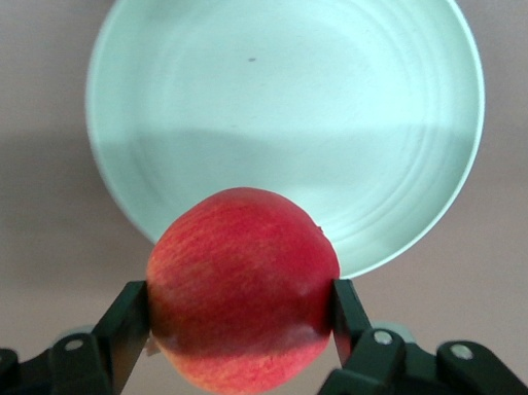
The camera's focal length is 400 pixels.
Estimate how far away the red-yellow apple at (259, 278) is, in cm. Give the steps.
Real span ≈ 7.7 cm
Endpoints: (164, 352), (321, 231)
Apparent span = √((321 - 164)² + (352 - 231)²) = 198 px
Depth = focal length · real span / apparent span = 400 · 7.7 / 198 = 15.6 cm
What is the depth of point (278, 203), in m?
0.17
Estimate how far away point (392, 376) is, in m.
0.09
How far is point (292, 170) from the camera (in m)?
0.27
